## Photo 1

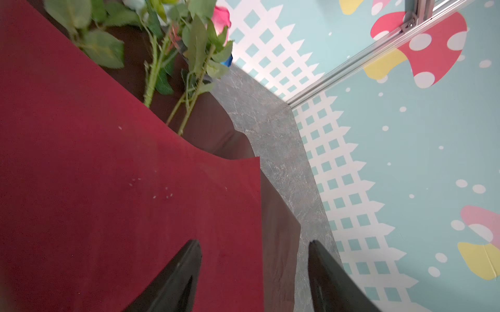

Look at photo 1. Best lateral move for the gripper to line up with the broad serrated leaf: left.
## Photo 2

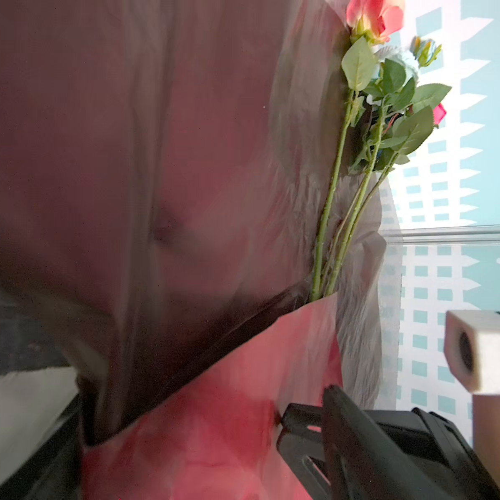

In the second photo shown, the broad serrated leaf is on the right.
